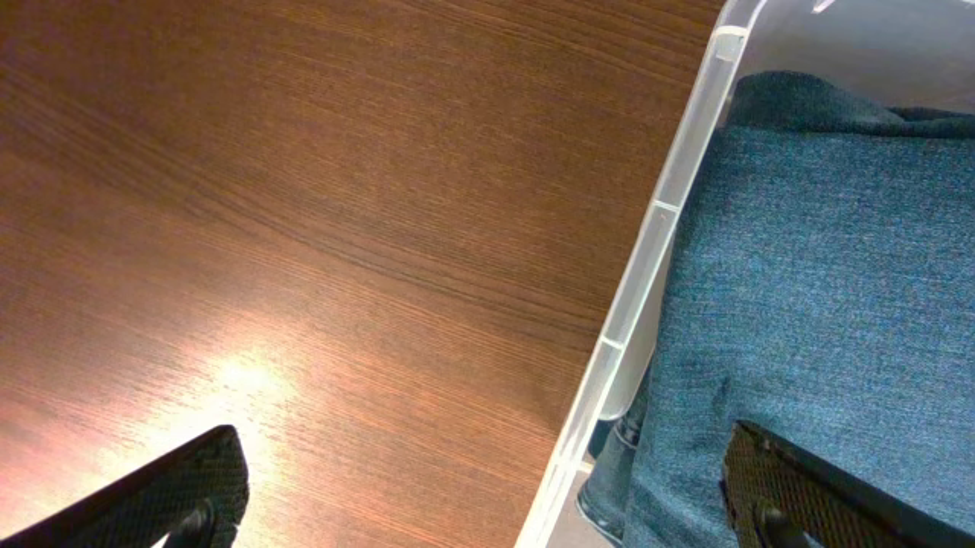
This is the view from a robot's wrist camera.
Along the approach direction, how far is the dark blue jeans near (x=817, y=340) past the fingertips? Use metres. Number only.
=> 0.075
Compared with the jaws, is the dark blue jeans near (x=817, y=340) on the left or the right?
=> right
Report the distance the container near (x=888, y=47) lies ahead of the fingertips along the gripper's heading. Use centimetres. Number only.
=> 21.6
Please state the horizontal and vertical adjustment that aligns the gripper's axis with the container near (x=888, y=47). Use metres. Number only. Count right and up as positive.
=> (0.213, 0.066)
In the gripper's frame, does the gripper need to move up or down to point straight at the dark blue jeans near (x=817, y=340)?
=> down
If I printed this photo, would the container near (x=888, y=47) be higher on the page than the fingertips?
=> yes
